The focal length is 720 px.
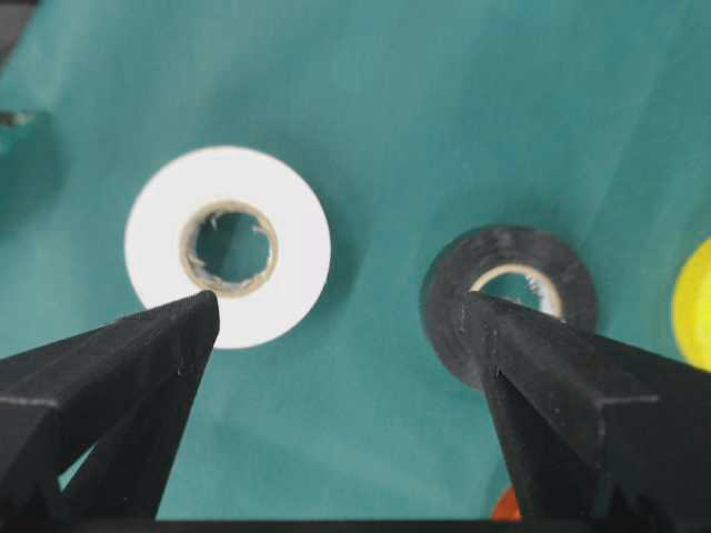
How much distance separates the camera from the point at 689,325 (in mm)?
278

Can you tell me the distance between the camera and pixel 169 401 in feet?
0.426

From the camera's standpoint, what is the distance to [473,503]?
0.296 m

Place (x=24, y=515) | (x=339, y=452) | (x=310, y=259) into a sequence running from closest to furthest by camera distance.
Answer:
(x=24, y=515), (x=310, y=259), (x=339, y=452)

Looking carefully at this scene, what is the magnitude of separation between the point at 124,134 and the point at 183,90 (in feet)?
0.091

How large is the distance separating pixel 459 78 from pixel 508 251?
6.8 cm

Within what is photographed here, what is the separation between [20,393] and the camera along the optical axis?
0.294 feet

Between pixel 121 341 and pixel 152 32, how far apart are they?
0.189m

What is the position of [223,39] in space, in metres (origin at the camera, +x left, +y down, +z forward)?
(0.048, -0.088, 0.268)

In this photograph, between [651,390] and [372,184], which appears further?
[372,184]

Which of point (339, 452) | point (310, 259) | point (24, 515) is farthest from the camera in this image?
point (339, 452)

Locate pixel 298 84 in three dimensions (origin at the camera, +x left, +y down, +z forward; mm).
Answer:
(20, -72, 271)

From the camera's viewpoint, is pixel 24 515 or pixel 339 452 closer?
pixel 24 515

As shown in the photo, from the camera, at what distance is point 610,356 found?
102 millimetres

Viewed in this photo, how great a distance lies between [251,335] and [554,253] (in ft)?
0.382

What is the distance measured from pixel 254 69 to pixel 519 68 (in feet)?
0.328

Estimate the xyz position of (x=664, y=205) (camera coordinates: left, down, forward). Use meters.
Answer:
(-0.123, -0.028, 0.282)

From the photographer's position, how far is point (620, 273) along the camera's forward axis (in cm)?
28.5

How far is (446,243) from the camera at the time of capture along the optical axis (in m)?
0.281

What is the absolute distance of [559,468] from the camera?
0.391ft

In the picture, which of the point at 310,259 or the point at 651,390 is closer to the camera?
the point at 651,390

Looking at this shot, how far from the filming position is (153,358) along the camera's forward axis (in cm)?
11.7

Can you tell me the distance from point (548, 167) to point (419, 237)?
0.057 metres
